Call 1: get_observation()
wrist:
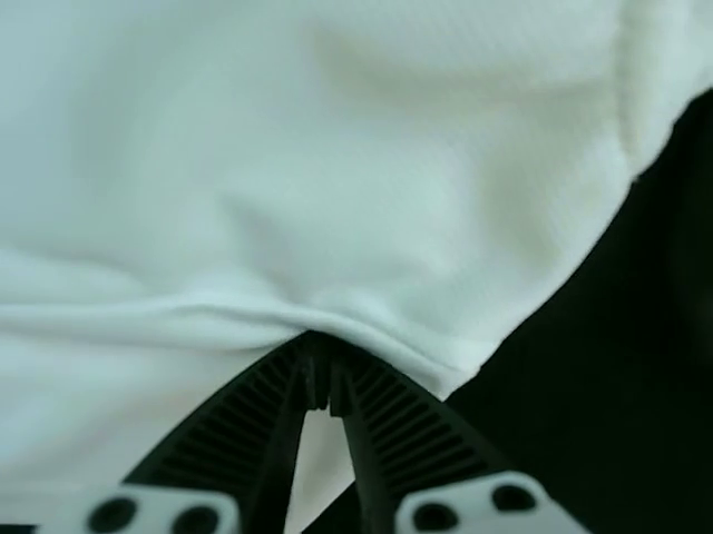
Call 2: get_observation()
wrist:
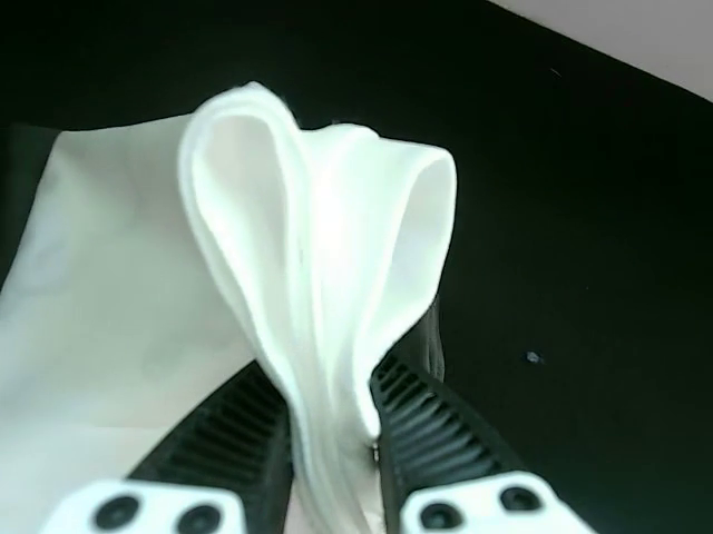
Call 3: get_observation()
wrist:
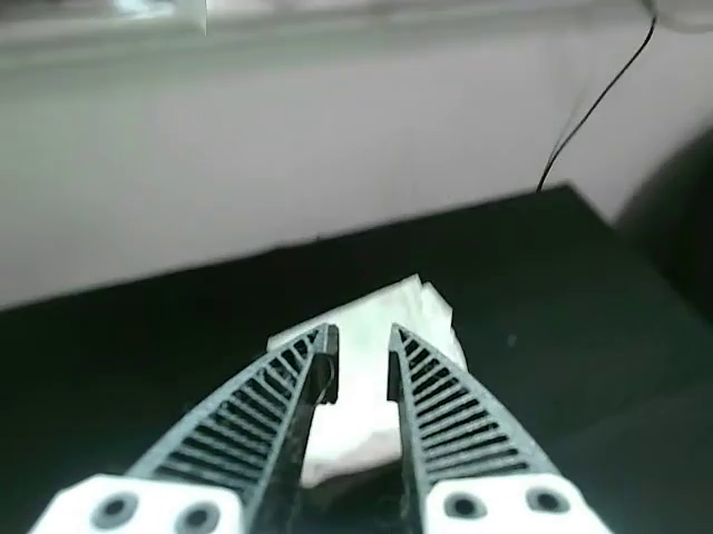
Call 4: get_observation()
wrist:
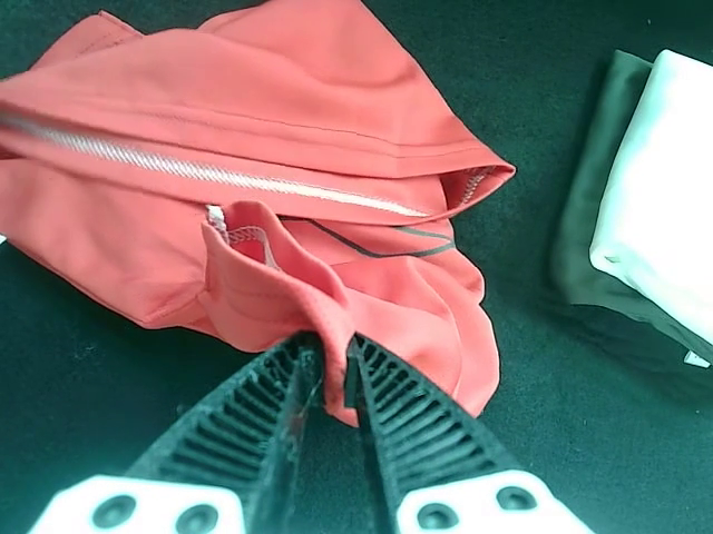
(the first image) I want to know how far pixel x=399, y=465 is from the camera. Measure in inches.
3.8
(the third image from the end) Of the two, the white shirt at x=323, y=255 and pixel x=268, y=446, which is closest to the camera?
pixel x=268, y=446
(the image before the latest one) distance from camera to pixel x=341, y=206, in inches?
22.9
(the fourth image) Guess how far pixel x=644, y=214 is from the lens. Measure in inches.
9.4
